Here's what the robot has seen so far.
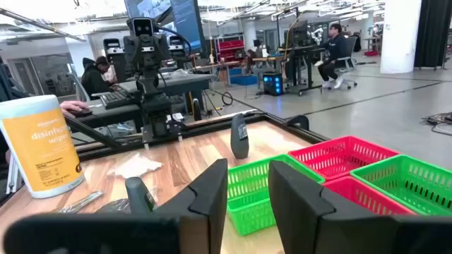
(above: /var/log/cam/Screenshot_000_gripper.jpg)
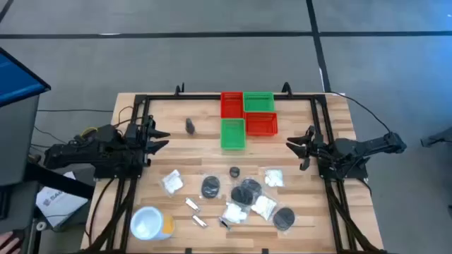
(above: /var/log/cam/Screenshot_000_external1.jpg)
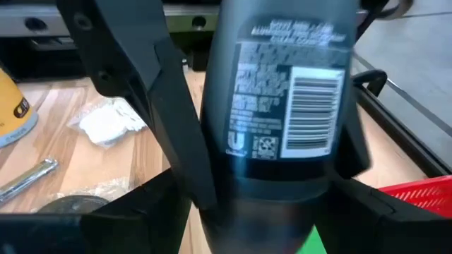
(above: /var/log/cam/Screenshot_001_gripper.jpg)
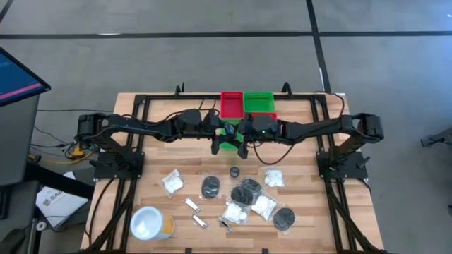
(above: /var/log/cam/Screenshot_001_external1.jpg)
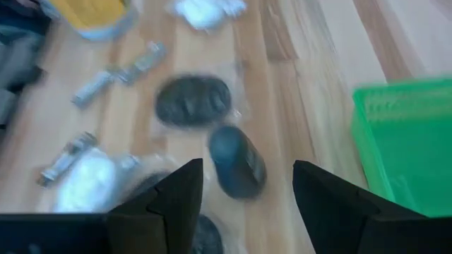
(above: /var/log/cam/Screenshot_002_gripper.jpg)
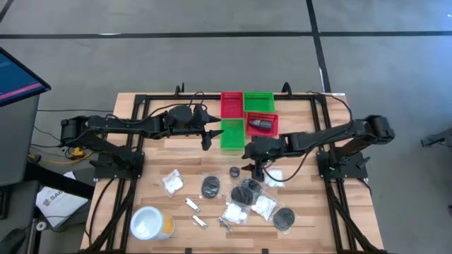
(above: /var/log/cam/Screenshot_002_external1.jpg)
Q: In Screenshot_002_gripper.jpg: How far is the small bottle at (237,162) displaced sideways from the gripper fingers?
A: 4 millimetres left.
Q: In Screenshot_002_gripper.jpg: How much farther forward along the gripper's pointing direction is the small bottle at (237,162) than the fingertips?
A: About 35 millimetres.
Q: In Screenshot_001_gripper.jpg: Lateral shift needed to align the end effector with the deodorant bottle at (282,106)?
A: 4 millimetres right.
